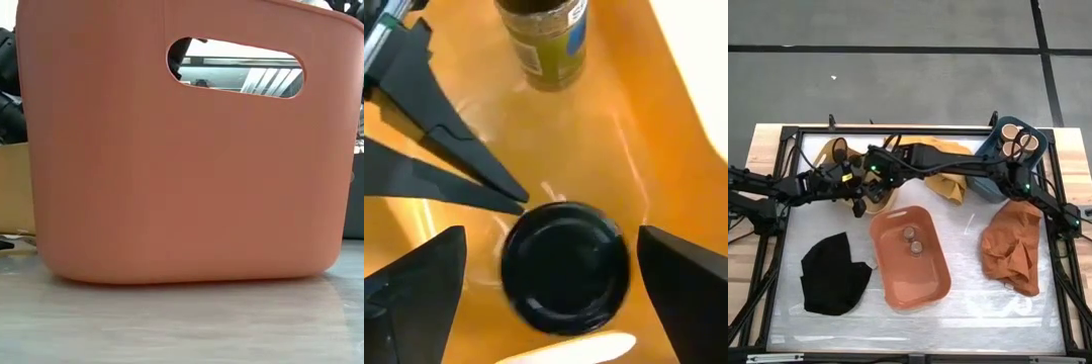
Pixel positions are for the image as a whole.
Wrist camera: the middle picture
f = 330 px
Prompt: In which direction and by how much should the end effector translate sideways to align with the black lid at column 566, row 266? Answer in mm. Answer in JSON. Use signs: + is right.
Response: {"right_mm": 4}

